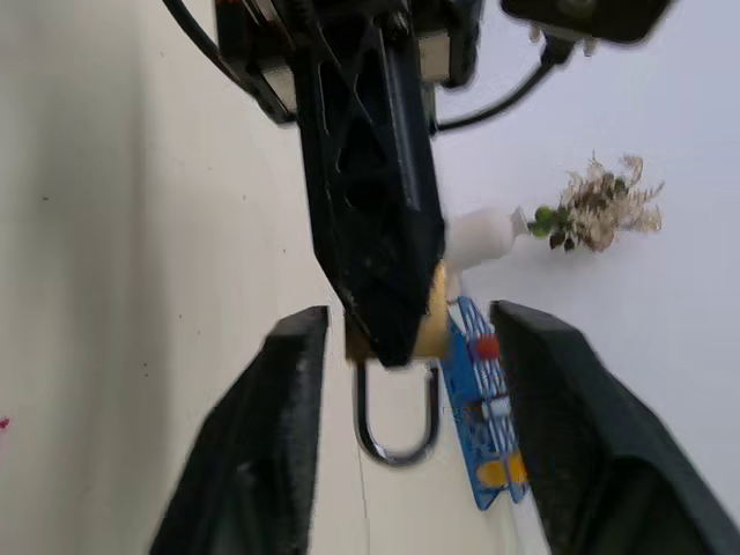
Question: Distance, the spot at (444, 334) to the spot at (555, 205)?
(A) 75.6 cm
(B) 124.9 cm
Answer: (A)

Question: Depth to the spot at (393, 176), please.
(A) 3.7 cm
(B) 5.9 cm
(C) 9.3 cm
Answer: (C)

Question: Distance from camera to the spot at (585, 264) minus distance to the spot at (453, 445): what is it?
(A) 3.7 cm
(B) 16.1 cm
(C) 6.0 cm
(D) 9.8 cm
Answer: (B)

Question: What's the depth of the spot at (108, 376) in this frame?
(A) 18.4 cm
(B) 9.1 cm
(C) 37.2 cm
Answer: (A)

